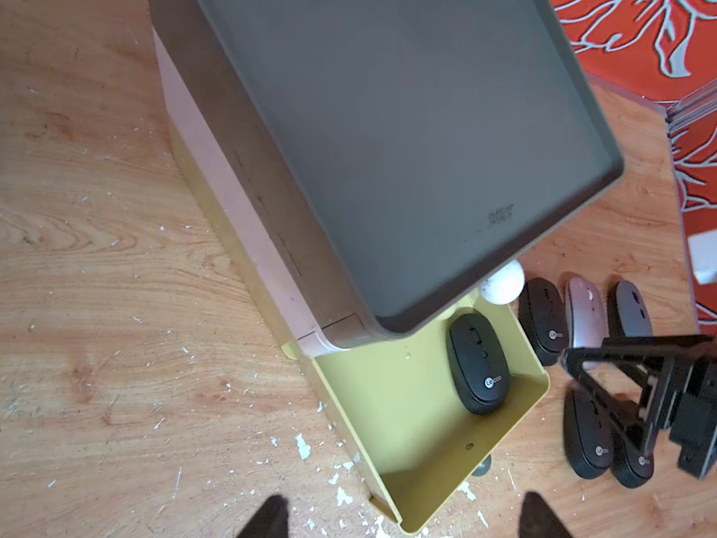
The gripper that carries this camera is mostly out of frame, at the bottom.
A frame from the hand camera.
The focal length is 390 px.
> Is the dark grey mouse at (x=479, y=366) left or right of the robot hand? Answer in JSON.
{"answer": "right"}
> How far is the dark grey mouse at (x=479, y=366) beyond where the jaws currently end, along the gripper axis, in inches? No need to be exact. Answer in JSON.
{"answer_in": 10}
